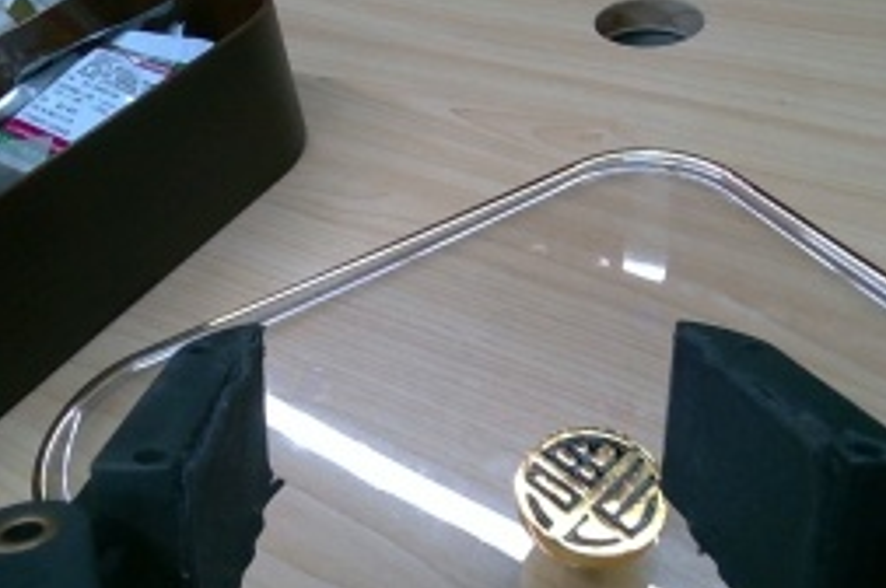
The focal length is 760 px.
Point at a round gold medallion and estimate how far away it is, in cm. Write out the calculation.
Location: (590, 505)
Opposite edges: (590, 428), (590, 565)
Size in the image = 565 - 428 = 137 px
Actual size ≈ 3.2 cm
Depth = focal length · actual size / size in the image = 760 · 3.2 / 137 = 17.8 cm
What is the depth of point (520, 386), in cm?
22.7
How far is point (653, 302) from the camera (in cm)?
24.3
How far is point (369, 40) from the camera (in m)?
0.385
